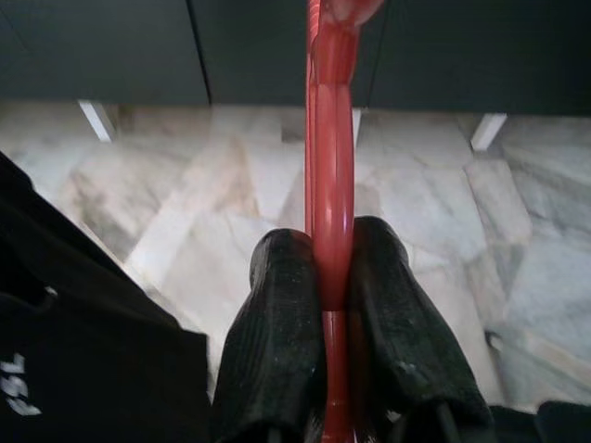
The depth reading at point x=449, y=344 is 6.0 cm.
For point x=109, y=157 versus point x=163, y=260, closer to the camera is point x=163, y=260.
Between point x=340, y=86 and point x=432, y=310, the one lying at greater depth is point x=340, y=86.
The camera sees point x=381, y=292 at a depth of 6.6 cm.
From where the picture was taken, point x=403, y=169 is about 102.5 cm away.
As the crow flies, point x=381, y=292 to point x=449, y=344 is 1.4 cm.
